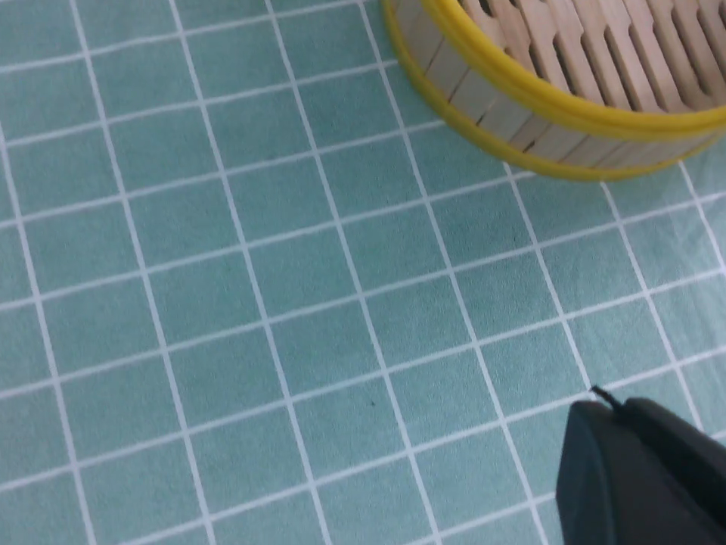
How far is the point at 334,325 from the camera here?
0.328 meters

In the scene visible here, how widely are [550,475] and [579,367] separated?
5.5 cm

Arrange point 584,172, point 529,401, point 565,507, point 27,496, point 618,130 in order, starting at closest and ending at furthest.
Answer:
point 565,507 → point 27,496 → point 618,130 → point 529,401 → point 584,172

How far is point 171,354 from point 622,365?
221 mm

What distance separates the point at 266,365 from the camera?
31.9 centimetres

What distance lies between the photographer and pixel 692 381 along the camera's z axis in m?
0.349

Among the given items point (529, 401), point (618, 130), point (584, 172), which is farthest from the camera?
point (584, 172)

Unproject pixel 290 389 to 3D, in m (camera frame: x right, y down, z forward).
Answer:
(-0.034, 0.055, 0.317)

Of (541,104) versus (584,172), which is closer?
(541,104)

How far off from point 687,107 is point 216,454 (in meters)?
0.291

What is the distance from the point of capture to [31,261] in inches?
12.35

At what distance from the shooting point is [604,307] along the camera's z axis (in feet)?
1.155

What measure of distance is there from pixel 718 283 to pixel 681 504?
31.5cm

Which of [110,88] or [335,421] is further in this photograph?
[110,88]

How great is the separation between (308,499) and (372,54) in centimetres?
23.1

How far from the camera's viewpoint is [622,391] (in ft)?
1.123

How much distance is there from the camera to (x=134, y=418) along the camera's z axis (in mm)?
303

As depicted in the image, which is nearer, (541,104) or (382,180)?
(541,104)

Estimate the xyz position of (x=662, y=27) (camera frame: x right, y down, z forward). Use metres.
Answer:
(0.157, -0.128, 0.364)

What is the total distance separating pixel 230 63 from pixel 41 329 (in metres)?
0.162

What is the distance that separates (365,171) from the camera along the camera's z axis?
352 millimetres

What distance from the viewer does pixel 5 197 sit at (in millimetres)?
319

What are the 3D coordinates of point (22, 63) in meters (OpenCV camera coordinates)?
(-0.169, -0.103, 0.337)
